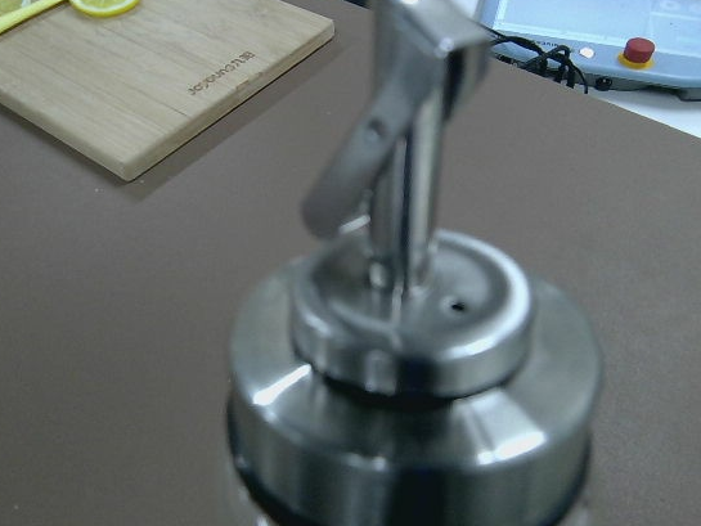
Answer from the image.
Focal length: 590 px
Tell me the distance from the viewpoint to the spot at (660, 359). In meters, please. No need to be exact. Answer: 0.33 meters.
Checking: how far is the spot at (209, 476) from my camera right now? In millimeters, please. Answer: 279 millimeters.
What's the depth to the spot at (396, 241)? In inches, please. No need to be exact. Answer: 6 inches.
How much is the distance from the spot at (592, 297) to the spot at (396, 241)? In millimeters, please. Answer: 238 millimeters.
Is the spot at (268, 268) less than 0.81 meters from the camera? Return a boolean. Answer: True
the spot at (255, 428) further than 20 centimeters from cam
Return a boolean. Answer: False
